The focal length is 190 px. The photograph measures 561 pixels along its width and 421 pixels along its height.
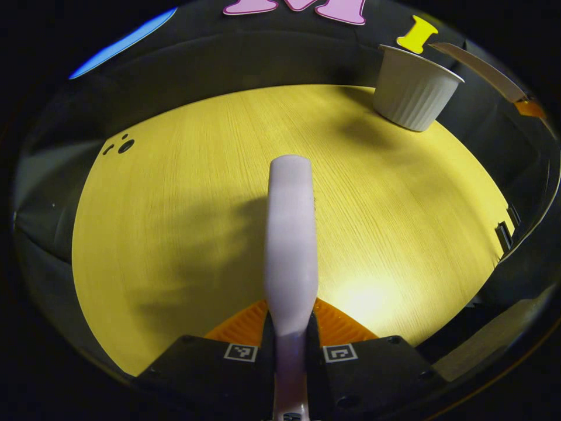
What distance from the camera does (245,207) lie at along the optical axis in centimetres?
21.8

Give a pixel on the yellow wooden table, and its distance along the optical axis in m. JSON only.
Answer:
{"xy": [177, 204], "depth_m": 0.219}

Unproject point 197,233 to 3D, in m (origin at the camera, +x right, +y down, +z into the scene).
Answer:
(-0.097, 0.030, 0.203)

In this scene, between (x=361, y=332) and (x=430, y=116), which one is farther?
(x=430, y=116)

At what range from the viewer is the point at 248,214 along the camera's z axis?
21.4cm

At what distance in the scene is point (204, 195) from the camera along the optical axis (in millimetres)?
226

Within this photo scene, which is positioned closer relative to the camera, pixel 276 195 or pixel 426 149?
pixel 276 195

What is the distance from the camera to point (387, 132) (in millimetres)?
290

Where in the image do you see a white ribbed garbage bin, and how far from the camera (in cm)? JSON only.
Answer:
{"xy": [414, 94], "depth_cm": 21.7}

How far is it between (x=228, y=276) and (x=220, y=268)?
0.043ft

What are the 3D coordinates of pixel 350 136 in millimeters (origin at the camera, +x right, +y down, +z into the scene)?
(117, -143, 278)

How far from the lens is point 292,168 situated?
0.449 ft

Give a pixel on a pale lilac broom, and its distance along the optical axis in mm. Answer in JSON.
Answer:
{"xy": [292, 233], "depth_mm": 114}

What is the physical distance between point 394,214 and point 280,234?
177 millimetres

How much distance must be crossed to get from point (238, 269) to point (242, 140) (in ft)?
0.710

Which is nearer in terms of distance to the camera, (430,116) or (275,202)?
(275,202)

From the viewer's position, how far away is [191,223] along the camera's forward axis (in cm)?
20.8

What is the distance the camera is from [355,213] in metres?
0.214

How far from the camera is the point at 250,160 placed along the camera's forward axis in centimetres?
25.3

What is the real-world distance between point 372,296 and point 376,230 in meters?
0.089
